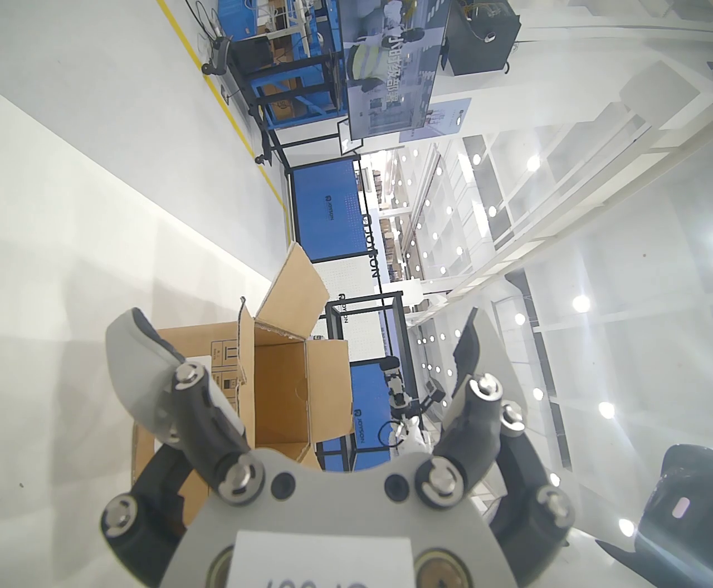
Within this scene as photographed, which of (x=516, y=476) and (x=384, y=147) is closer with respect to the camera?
(x=516, y=476)

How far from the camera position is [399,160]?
5.599 meters

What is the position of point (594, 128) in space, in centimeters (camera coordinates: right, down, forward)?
(369.6, -248.1, 355.5)

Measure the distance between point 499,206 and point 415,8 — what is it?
13.706 ft

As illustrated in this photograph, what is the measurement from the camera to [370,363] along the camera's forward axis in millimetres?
3296

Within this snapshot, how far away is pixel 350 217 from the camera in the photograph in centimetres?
359.4

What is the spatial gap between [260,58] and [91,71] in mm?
1656

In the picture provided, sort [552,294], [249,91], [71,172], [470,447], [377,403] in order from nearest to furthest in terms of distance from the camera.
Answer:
[470,447]
[71,172]
[249,91]
[377,403]
[552,294]

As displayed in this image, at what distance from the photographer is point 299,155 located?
3645mm

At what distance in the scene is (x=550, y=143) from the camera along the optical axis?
13.376 ft

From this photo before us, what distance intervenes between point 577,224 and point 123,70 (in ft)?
19.320

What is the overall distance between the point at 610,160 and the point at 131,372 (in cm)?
548.8

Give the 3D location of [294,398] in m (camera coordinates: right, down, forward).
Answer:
(-0.105, 0.227, 0.602)

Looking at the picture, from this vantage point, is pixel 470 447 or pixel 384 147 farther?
pixel 384 147

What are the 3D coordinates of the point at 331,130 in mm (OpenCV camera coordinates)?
(-112, -2073, 3228)

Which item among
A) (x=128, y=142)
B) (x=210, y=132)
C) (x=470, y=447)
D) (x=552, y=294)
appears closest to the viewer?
(x=470, y=447)

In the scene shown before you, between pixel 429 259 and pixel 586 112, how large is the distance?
3.585 metres

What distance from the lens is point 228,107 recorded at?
2.186m

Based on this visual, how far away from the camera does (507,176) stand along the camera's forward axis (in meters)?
4.700

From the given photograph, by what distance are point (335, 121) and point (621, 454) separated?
636.2cm

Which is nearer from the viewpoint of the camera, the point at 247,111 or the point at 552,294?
the point at 247,111

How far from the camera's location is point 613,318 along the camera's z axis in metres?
3.841

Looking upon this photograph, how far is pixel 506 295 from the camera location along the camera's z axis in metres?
5.547
